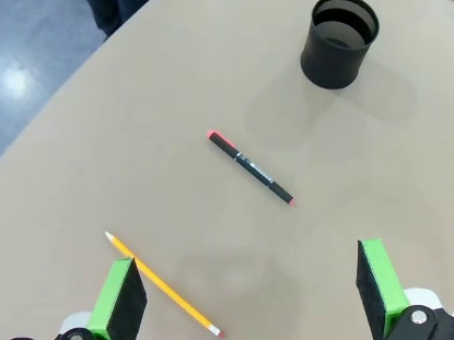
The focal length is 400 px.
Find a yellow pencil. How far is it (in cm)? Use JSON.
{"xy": [114, 239], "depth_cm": 45.3}
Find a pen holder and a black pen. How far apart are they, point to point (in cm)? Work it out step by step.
Pen holder: pixel (345, 26), depth: about 49.9 cm
Black pen: pixel (213, 135), depth: about 49.2 cm
Offset in the image plane: about 22.5 cm
Depth offset = 49.9 - 49.2 = 0.7 cm
Straight-line distance = sqrt(offset in the image plane^2 + depth offset^2) = sqrt(22.5^2 + 0.7^2) = 22.5 cm
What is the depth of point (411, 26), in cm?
55.7
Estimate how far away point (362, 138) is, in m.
0.500
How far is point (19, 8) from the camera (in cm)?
175.6
